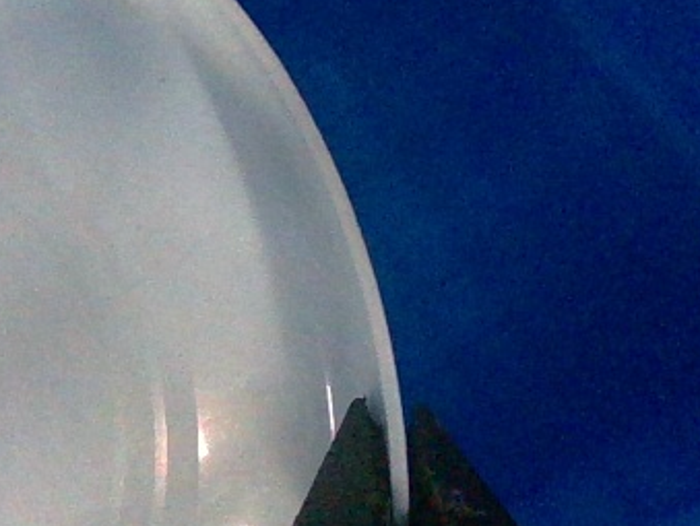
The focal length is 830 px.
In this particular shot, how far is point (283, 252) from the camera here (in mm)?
101

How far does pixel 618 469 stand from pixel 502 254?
0.225ft

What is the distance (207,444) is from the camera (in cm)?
11.7

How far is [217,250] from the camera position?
0.114 m

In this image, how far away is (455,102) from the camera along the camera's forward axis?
0.260 m

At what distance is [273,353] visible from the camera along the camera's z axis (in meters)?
0.106

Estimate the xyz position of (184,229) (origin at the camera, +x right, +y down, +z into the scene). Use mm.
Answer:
(-24, -5, 117)

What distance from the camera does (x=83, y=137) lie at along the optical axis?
0.122 meters

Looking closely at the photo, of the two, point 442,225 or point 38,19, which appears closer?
point 38,19

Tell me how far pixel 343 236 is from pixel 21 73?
65 mm

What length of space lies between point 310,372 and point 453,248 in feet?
0.529

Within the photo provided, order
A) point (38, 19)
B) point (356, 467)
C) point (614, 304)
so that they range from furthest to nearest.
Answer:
point (614, 304), point (38, 19), point (356, 467)

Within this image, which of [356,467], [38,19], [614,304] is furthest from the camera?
[614,304]

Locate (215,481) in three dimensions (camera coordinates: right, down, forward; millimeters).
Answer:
(-19, 31, 116)

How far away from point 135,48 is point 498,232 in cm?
15.8

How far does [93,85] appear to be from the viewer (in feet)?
0.393

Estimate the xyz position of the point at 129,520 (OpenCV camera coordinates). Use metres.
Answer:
(-0.033, 0.038, 0.121)

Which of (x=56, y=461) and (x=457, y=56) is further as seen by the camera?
(x=457, y=56)

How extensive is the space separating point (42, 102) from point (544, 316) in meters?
0.165

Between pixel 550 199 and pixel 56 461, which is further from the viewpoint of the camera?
pixel 550 199

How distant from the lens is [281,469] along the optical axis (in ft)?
0.345

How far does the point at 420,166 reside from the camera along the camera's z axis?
26.3 cm

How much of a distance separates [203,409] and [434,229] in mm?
153
